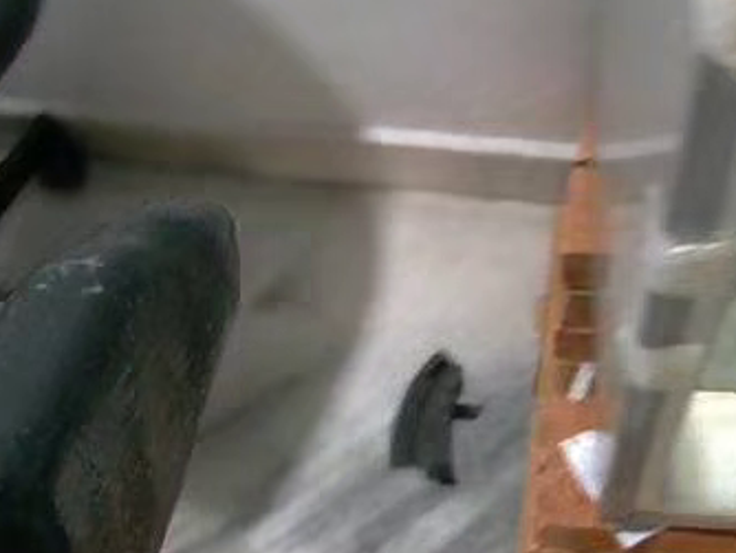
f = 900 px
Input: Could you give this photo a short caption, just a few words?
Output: Dark object on a pale floor
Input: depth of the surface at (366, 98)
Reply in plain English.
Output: That's 93.1 centimeters.
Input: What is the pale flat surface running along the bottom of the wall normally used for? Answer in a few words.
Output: Walking on
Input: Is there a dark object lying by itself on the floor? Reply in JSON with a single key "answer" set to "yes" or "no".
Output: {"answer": "yes"}
